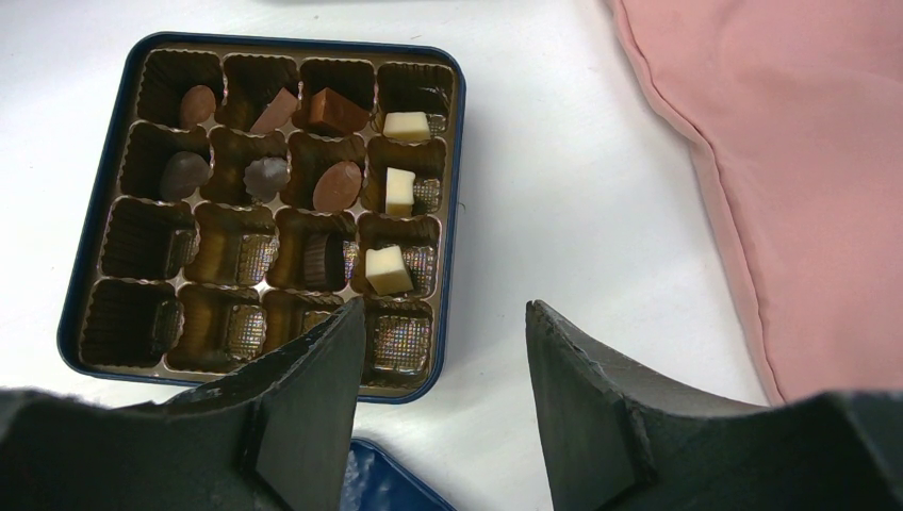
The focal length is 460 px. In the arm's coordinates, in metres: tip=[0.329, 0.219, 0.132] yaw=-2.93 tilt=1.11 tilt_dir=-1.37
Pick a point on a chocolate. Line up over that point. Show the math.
Chocolate: pixel (337, 188)
Going straight down, the gripper lands at: (444, 325)
Offset right in the picture ≈ -0.061 m
Offset up in the picture ≈ 0.081 m
Picture right, in the arm's axes = (cos(yaw), sin(yaw)) = (cos(-2.93), sin(-2.93)) = (-0.978, -0.210)
Picture up, in the arm's axes = (-sin(yaw), cos(yaw)) = (0.210, -0.978)
Move = offset right · picture right + offset up · picture up = -0.061 · (-0.978, -0.210) + 0.081 · (0.210, -0.978) = (0.077, -0.066) m
Goal = tip + move = (0.329, 0.219) + (0.077, -0.066) = (0.406, 0.153) m
Length of the move = √(0.077² + (-0.066)²) = 0.101 m
Lined up before the move (within 0.02 m)? 0.101 ≥ 0.02, so no
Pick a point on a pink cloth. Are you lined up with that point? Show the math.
Pink cloth: pixel (769, 75)
Going straight down, the gripper lands at: (444, 325)
Offset right in the picture ≈ 0.196 m
Offset up in the picture ≈ 0.150 m
Picture right, in the arm's axes = (cos(yaw), sin(yaw)) = (cos(-2.93), sin(-2.93)) = (-0.978, -0.210)
Picture up, in the arm's axes = (-sin(yaw), cos(yaw)) = (0.210, -0.978)
Move = offset right · picture right + offset up · picture up = 0.196 · (-0.978, -0.210) + 0.150 · (0.210, -0.978) = (-0.160, -0.188) m
Goal = tip + move = (0.329, 0.219) + (-0.160, -0.188) = (0.169, 0.031) m
Length of the move = √((-0.160)² + (-0.188)²) = 0.247 m
Lined up (within 0.02 m)? 0.247 ≥ 0.02, so no
